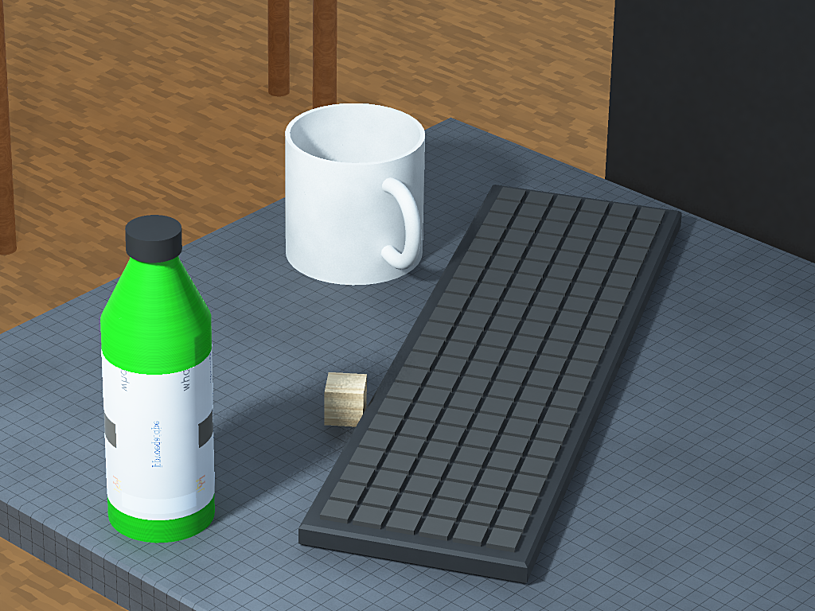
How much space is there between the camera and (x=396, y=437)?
1704 millimetres

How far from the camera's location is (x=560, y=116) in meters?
3.800

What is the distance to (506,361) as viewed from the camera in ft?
5.826

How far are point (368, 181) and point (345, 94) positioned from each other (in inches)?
78.87

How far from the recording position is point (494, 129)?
3.764 metres

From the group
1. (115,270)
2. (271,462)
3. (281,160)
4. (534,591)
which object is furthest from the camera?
(281,160)

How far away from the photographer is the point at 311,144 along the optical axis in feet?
6.312

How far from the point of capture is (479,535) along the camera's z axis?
1.612m

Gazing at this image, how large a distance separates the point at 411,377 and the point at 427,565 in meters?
0.176

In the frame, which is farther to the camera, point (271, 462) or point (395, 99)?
point (395, 99)

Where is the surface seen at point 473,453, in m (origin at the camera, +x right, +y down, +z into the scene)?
(0.038, 0.085, 1.685)

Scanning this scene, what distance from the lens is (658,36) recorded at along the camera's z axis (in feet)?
7.279

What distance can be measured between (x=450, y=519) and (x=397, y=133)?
1.228 ft

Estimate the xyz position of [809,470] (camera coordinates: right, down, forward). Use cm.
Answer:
(23.3, 9.6, 170.7)

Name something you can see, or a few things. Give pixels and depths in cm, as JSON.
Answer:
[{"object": "block", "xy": [345, 398], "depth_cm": 173.1}, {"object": "mug", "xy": [354, 200], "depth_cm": 186.0}]

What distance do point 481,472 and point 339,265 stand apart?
257mm

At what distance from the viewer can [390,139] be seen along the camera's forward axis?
1.927 meters

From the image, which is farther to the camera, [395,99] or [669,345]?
[395,99]
